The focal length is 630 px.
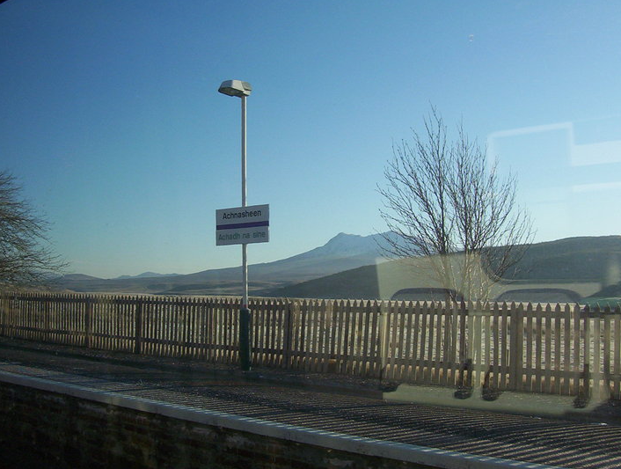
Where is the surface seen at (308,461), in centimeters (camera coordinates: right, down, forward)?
(-2, 184, 506)

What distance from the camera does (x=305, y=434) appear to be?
5.10 m

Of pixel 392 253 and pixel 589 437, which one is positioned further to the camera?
pixel 392 253

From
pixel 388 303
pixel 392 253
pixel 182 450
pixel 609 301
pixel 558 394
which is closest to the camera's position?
pixel 182 450

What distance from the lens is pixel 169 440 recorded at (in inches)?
242

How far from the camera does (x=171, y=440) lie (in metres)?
6.12

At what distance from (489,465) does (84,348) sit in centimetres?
1365

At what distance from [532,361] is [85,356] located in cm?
976

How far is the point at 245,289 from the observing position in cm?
1230

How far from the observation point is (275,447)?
207 inches

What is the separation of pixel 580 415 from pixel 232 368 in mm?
6550

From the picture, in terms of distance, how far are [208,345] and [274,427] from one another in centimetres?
808

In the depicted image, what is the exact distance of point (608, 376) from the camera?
346 inches

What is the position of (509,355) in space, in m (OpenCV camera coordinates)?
(3.04, 1.85, 9.57)

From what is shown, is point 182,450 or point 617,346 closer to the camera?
point 182,450

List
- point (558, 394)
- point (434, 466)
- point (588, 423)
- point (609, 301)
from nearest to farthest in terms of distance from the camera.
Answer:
point (434, 466) → point (588, 423) → point (558, 394) → point (609, 301)

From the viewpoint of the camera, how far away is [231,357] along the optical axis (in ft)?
41.6

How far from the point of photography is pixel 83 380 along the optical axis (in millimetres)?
10141

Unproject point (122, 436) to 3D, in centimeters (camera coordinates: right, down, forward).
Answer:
(-199, 213, 660)

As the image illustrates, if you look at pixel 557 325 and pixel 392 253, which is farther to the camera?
pixel 392 253

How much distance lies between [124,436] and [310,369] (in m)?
5.40

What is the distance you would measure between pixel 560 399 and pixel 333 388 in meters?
3.37

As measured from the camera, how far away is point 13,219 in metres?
22.6
